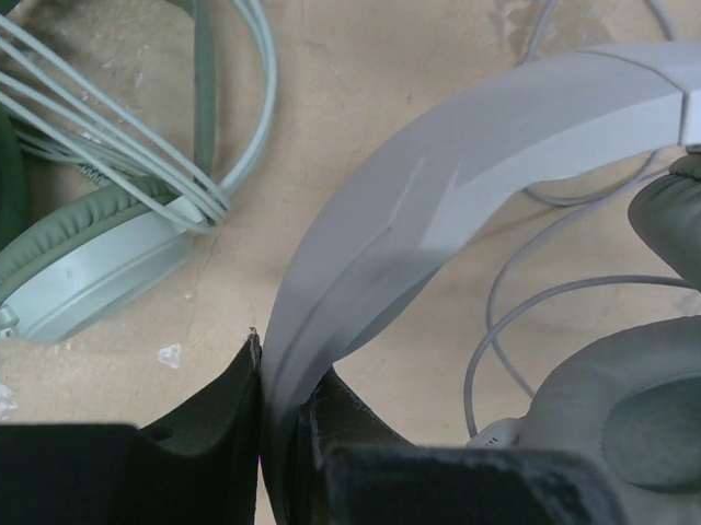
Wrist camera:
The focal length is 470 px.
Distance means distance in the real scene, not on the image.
How far would I have to move to get from the point at (125,150) to the point at (401,480) in a straight line?
Answer:
21.4 cm
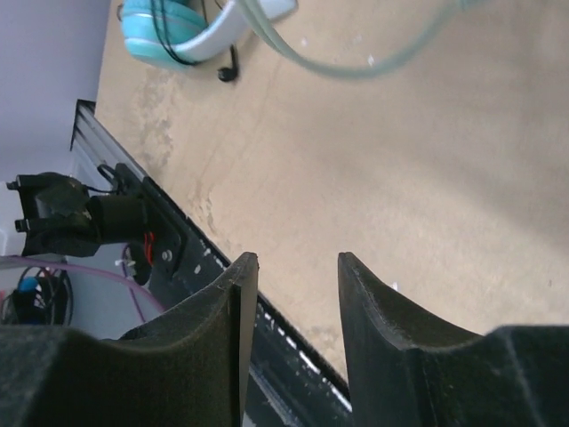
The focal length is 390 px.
How far would I have to move to get from the point at (421,174) to the point at (303,370) in a straight line?
Answer:
20.0 cm
